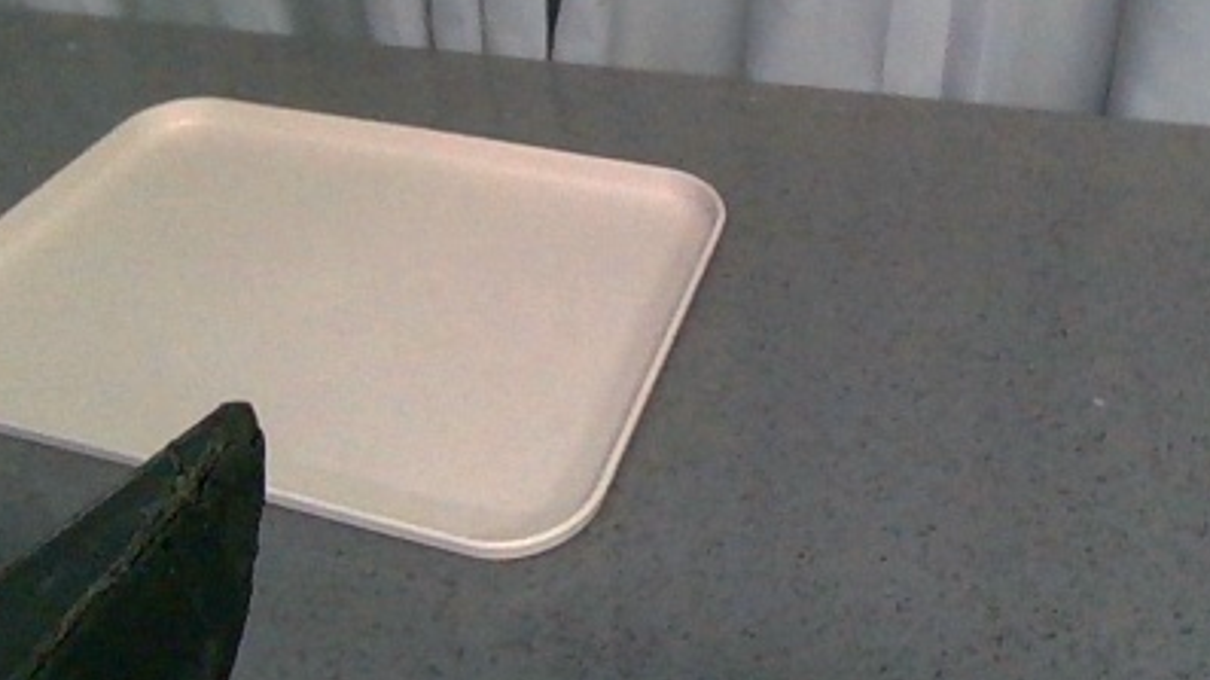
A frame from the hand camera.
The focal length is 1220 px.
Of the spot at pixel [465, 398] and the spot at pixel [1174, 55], the spot at pixel [1174, 55] is higher.
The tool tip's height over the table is 24.0 cm.
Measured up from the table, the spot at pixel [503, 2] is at 3.6 cm.
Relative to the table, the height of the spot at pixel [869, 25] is 3.9 cm.
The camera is 31.2 cm above the table.
